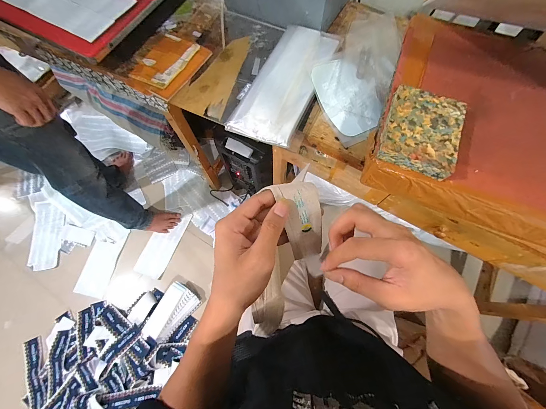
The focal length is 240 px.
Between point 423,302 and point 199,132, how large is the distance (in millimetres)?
1347

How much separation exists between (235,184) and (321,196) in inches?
23.19

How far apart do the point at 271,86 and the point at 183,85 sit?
0.224 m

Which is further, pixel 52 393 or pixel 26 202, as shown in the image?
pixel 26 202

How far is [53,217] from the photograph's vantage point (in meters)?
1.313

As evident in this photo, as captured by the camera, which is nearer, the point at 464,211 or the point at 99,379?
the point at 464,211

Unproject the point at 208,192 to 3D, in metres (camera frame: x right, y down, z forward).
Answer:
(-0.346, -0.063, 1.295)

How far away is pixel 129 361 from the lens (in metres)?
1.014

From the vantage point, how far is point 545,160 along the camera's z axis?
381 millimetres

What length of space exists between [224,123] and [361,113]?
1.065 feet

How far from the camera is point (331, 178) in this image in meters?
0.660

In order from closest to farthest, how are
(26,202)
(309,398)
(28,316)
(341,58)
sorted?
(309,398)
(341,58)
(28,316)
(26,202)

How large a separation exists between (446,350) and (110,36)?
830 mm

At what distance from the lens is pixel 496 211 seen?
0.367 m

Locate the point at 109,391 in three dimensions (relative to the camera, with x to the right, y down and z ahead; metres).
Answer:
(-0.692, 0.791, 1.013)

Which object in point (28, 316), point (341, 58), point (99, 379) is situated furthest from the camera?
point (28, 316)

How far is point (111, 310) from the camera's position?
1131 mm

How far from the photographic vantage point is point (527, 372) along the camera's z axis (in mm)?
778

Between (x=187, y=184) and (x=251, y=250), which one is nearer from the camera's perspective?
(x=251, y=250)

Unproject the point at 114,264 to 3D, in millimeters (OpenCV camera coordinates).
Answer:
(-809, 307, 1223)

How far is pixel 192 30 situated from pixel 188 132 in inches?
11.79

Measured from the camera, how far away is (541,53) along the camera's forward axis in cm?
47.7

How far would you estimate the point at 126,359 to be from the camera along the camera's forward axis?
40.13 inches
